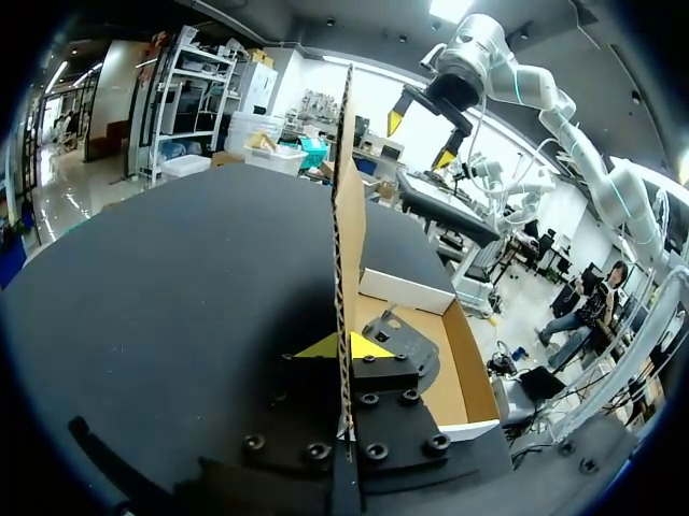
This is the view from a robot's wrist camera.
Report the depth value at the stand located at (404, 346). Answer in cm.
21 cm
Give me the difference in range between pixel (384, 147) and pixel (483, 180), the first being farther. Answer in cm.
295 cm
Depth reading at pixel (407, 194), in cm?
126 cm
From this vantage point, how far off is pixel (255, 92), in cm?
308 cm
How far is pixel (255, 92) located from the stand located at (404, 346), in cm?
443 cm
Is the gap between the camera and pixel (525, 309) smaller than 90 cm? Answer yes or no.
No
